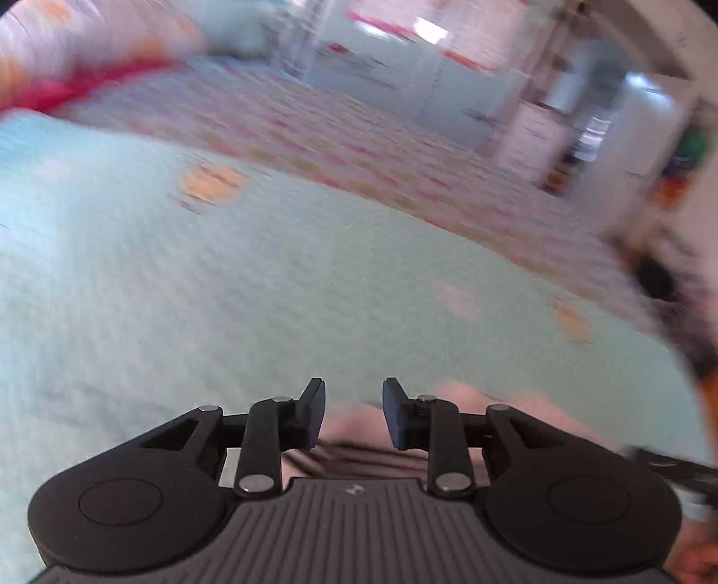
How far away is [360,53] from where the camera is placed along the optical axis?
153.1cm

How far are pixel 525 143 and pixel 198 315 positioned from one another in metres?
2.200

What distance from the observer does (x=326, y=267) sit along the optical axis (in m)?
0.335

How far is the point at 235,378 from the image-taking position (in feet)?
0.729

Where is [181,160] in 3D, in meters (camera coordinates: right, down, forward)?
(-0.252, -0.200, 0.397)

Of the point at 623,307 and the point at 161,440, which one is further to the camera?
the point at 623,307

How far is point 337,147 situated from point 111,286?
1.633ft

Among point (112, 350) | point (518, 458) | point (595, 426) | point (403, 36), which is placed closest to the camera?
point (518, 458)

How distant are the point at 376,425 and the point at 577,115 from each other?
9.507 feet

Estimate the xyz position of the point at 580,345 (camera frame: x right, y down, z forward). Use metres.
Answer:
(0.322, 0.064, 0.403)

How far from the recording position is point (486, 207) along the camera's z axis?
635mm

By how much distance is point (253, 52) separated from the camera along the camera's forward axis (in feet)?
5.035

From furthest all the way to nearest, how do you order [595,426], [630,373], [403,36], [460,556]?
[403,36]
[630,373]
[595,426]
[460,556]

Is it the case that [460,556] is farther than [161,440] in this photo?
No

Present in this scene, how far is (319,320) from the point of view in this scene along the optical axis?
28.4 cm

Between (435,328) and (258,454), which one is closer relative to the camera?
(258,454)

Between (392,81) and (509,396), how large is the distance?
1.918 metres

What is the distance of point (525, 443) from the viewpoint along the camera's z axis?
0.074 m

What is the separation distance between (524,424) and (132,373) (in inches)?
9.27

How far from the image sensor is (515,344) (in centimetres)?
35.1

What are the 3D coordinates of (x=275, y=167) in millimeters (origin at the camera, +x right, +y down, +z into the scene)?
(-122, -198, 458)

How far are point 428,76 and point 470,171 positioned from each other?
126.2 centimetres

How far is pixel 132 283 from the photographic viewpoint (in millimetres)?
241
